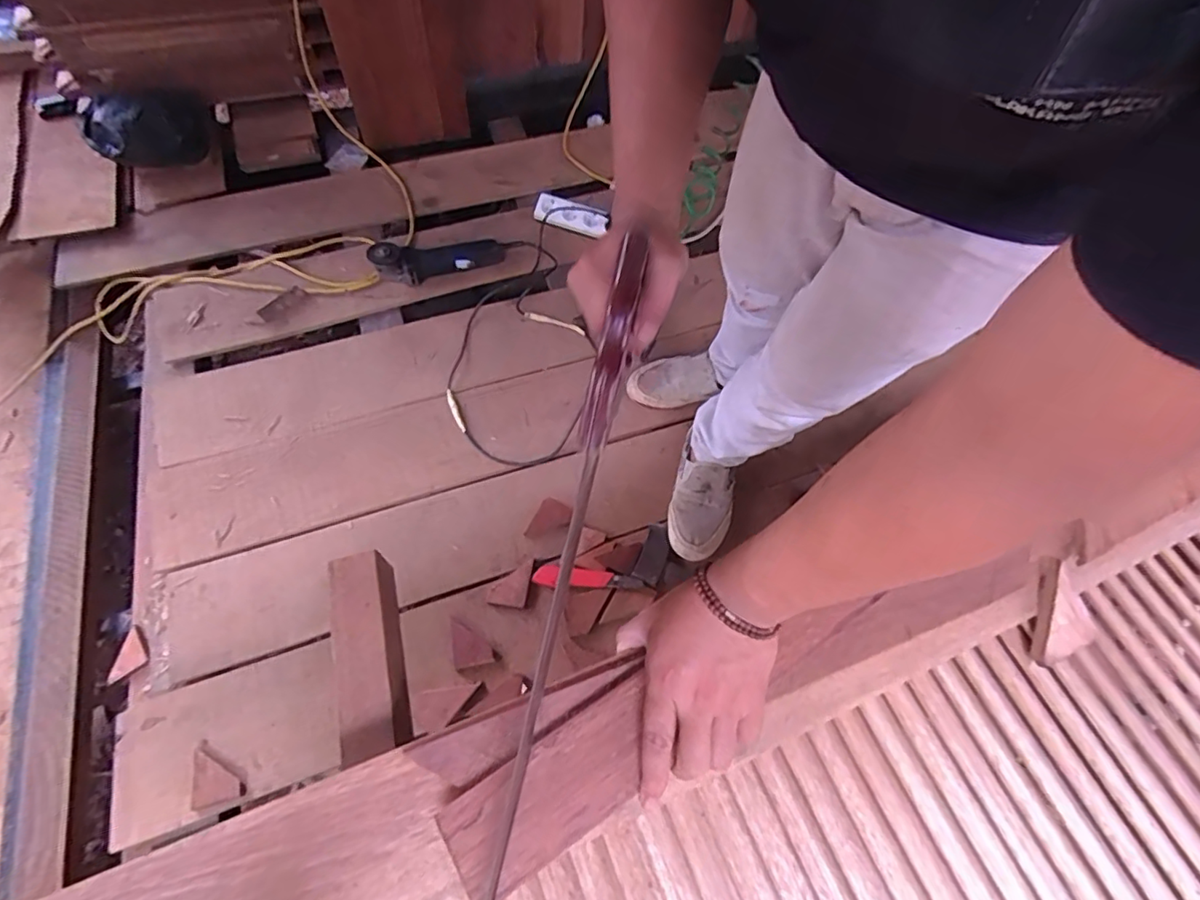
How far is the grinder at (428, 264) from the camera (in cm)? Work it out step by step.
Endpoints: (367, 259), (505, 256)
Physical size ≈ 29.9 cm
Size in the image = sqrt((505 - 367)^2 + (259 - 256)^2) = 138 px
Focal length ≈ 570 px
Depth = focal length * physical size / size in the image = 570 * 29.9 / 138 = 123.5 cm
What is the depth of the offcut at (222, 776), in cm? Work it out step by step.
Endpoints: (204, 740), (204, 811)
Physical size ≈ 10.2 cm
Size in the image = 811 - 740 = 71 px
Depth = focal length * physical size / size in the image = 570 * 10.2 / 71 = 81.9 cm
